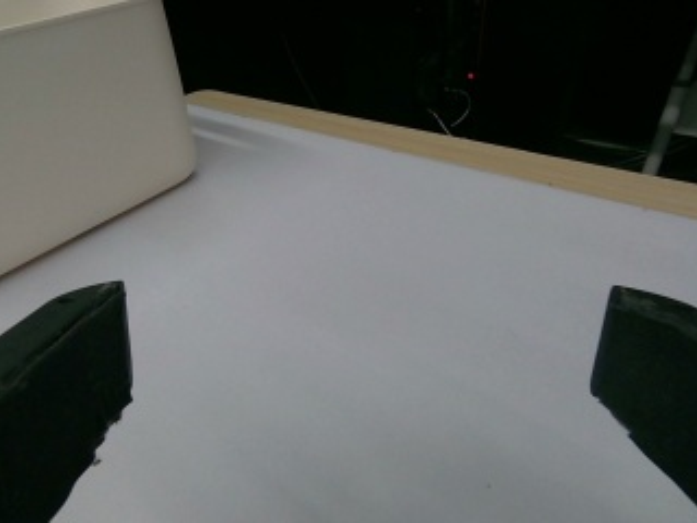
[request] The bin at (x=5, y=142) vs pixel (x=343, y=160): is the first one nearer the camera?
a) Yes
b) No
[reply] a
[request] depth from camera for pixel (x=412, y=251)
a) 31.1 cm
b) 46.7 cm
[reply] a
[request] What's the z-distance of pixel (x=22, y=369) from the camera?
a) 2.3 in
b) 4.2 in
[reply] a
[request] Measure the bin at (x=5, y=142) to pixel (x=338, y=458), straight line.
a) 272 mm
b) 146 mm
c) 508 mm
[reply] a
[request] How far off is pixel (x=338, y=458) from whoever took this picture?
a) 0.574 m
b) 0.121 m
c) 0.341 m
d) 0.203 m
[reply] d
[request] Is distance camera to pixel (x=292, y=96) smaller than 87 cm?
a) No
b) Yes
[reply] a
